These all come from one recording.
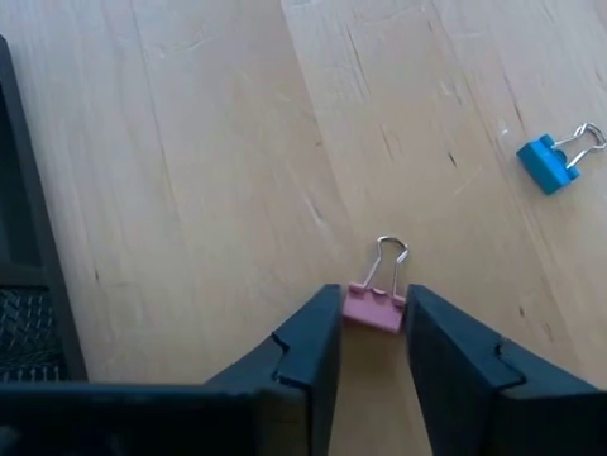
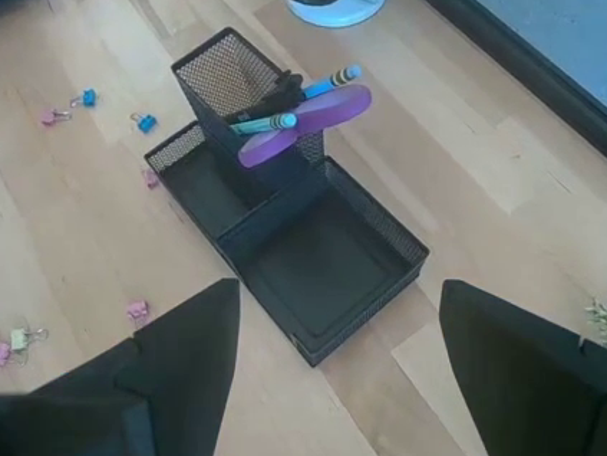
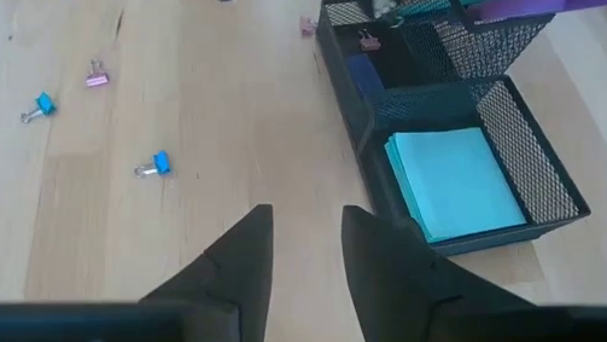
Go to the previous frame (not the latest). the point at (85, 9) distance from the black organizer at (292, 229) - 0.349 m
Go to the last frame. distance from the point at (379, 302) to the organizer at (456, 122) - 0.249 m
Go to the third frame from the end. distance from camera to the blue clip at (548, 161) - 0.099 m
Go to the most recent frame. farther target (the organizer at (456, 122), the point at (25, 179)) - The organizer at (456, 122)
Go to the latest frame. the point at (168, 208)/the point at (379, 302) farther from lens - The point at (168, 208)
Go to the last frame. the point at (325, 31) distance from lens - 0.307 m
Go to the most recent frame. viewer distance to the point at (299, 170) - 0.276 m
